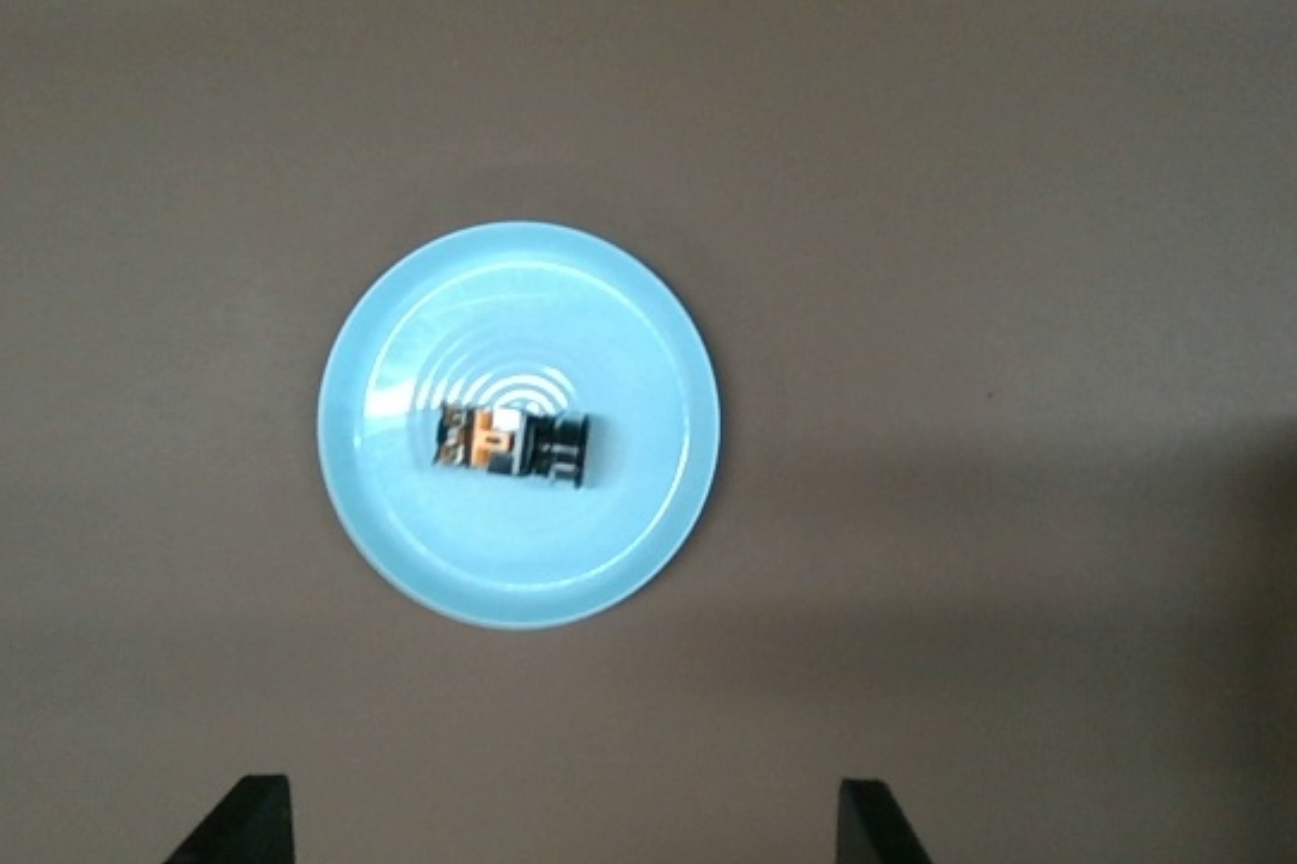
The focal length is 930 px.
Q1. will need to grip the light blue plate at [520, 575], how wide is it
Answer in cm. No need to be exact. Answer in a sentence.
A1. Edge to edge, the light blue plate at [520, 575] spans 19 cm.

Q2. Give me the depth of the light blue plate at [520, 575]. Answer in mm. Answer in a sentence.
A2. The distance between the lens and the light blue plate at [520, 575] is 442 mm.

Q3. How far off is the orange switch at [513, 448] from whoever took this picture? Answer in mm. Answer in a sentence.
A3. The depth of the orange switch at [513, 448] is 407 mm.

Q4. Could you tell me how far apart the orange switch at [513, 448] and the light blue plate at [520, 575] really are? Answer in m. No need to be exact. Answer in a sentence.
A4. From the orange switch at [513, 448] to the light blue plate at [520, 575] it is 0.07 m.

